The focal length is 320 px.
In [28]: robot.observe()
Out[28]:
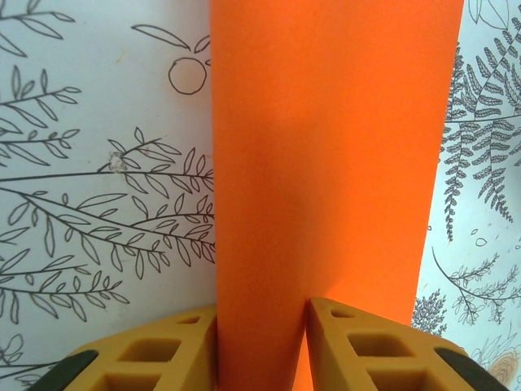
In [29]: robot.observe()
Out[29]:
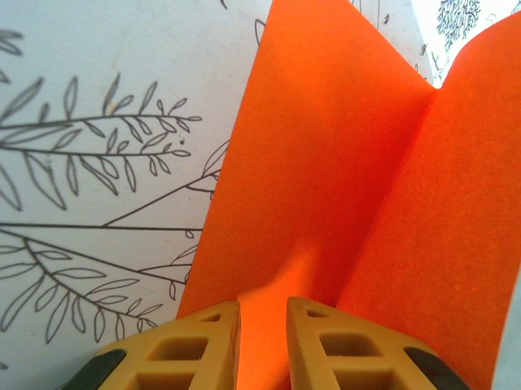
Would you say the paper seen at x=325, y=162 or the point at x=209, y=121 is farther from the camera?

The paper seen at x=325, y=162

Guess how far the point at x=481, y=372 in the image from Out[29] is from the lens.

5.1 cm

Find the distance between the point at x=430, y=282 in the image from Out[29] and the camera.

6.7 cm

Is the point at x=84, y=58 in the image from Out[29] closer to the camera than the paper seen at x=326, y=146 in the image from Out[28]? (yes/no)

Yes

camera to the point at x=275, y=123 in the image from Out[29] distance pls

7.1 cm

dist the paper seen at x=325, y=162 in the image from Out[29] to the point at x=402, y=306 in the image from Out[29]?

4.0 cm

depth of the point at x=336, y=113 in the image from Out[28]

8.3 cm

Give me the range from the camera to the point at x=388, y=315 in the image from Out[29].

7.7 cm

